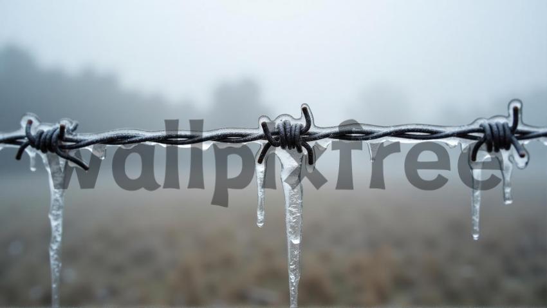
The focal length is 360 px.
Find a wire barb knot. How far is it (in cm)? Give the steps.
Position in the image: (49, 142)
Opposite edges: (25, 134), (89, 167)
Span in pixels = √((89 - 25)² + (167 - 134)²) = 72 px
Physical span ≈ 3.0 cm
Distance = focal length · physical span / span in pixels = 360 · 3.0 / 72 = 15.0 cm
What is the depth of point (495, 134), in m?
0.147
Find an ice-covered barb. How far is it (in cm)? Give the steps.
Position in the image: (500, 151)
Opposite edges: (473, 238), (513, 100)
Span in pixels = √((513 - 473)² + (238 - 100)²) = 144 px
Physical span ≈ 6.0 cm
Distance = focal length · physical span / span in pixels = 360 · 6.0 / 144 = 15.0 cm
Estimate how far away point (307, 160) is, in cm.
15.6
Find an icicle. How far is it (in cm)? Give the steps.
Position in the image: (260, 188)
Opposite edges: (260, 227), (262, 144)
Span in pixels = √((262 - 260)² + (227 - 144)²) = 83 px
Physical span ≈ 3.6 cm
Distance = focal length · physical span / span in pixels = 360 · 3.6 / 83 = 15.6 cm
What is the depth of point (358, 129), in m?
0.149
